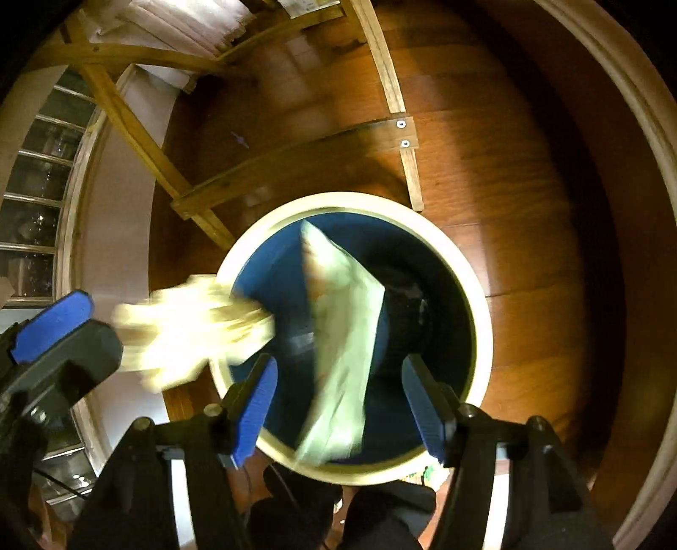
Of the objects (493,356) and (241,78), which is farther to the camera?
(241,78)

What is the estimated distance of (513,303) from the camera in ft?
1.157

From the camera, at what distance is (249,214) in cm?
50.5

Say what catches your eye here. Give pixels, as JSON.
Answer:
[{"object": "green wrapper", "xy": [347, 321]}]

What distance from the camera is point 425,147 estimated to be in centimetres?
39.4

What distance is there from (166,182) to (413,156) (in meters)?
0.388

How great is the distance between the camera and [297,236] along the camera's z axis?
0.744 ft

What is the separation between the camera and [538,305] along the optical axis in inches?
13.25

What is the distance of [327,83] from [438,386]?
0.649 metres

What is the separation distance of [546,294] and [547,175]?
21.7cm

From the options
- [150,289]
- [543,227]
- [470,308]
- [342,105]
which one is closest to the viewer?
[470,308]

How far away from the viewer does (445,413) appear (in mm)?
73

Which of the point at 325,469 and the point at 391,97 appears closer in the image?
the point at 325,469

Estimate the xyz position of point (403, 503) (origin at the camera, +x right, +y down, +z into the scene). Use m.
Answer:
(0.098, 0.323, 0.286)

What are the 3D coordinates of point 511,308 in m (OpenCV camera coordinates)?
(0.280, 0.028, 0.353)

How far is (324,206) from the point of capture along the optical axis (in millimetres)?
183

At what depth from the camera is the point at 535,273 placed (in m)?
0.338

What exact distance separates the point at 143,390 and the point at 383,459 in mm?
593
